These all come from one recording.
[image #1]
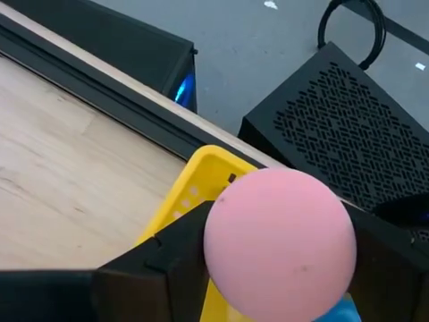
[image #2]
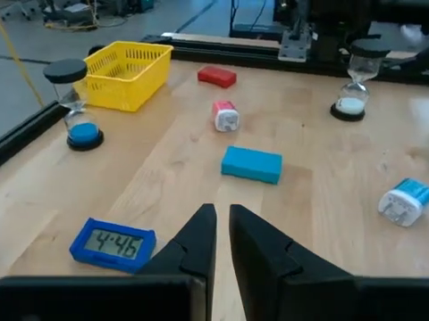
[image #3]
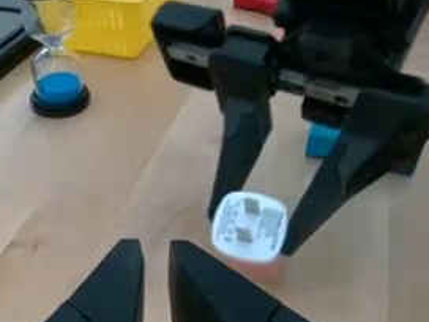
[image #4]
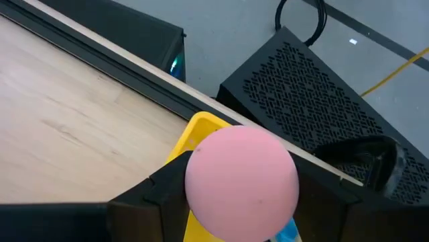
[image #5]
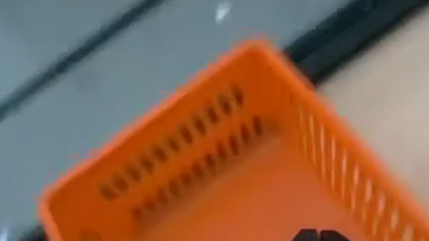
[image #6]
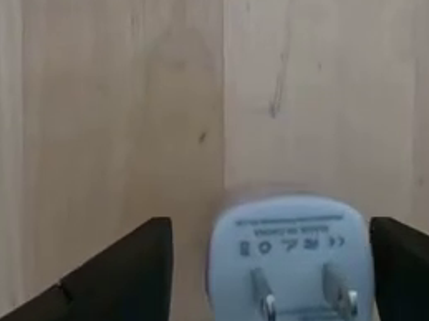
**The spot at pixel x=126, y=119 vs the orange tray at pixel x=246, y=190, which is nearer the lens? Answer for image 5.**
The orange tray at pixel x=246, y=190

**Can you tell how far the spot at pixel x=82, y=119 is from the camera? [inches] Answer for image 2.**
14 inches

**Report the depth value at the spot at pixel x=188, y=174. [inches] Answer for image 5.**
8 inches

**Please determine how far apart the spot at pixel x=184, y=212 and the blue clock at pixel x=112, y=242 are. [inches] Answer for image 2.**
3 inches

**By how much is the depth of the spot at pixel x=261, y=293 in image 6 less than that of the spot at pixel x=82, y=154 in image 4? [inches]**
4 inches

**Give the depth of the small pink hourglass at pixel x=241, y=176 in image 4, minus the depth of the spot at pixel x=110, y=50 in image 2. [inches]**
-16 inches

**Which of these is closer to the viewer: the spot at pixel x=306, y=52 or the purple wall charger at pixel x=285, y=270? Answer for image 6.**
The purple wall charger at pixel x=285, y=270

